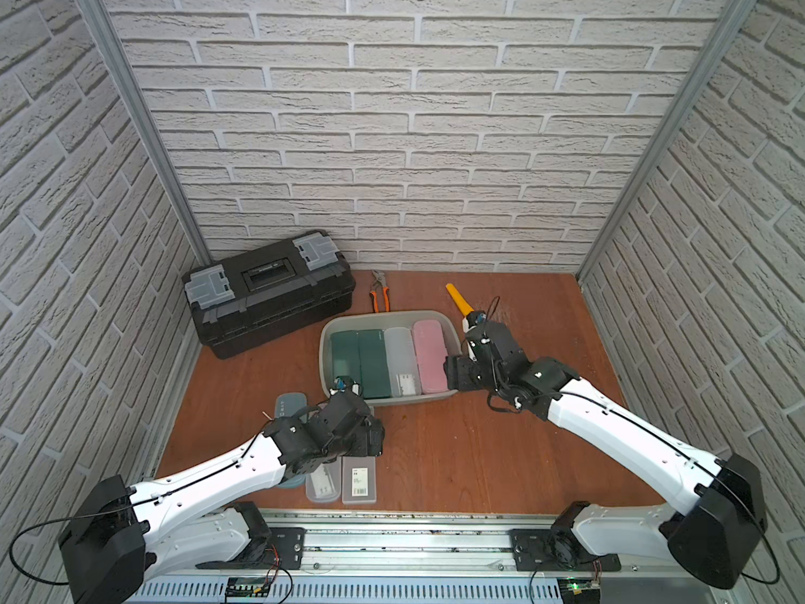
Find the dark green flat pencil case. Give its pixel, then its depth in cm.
(374, 373), 97.9 cm
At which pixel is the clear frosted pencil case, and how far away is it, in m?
(401, 371), 0.999 m
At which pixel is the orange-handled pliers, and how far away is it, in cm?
(379, 284), 119.9 cm
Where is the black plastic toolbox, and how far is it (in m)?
(242, 305), 0.930 m
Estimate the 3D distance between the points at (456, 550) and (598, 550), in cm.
26.3
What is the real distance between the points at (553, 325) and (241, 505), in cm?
91.4
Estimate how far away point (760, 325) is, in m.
0.685
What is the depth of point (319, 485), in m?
0.823
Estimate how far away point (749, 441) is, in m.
0.706
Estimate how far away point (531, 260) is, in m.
1.239
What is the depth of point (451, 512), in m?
0.812
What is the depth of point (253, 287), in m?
0.956
